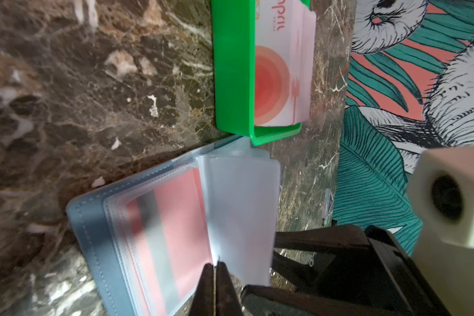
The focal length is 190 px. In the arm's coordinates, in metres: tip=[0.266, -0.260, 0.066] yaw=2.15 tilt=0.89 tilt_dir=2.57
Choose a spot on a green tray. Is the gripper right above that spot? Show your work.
Green tray: pixel (232, 13)
Going straight down, the gripper lands at: (165, 242)
Error right in the image ≈ 0.041 m
Error up in the image ≈ 0.134 m
Image right, in the arm's axes = (cos(yaw), sin(yaw)) = (cos(2.15), sin(2.15)) = (-0.547, 0.837)
Image up, in the arm's axes = (-sin(yaw), cos(yaw)) = (-0.837, -0.547)
Move = error right * image right + error up * image up = 0.041 * (-0.547, 0.837) + 0.134 * (-0.837, -0.547) = (-0.135, -0.039) m
New position = tip + move = (0.266, -0.260) + (-0.135, -0.039) = (0.131, -0.299) m
Distance to move = sqrt((-0.135)^2 + (-0.039)^2) = 0.141 m
Lined up (within 0.02 m)? 0.141 >= 0.02, so no
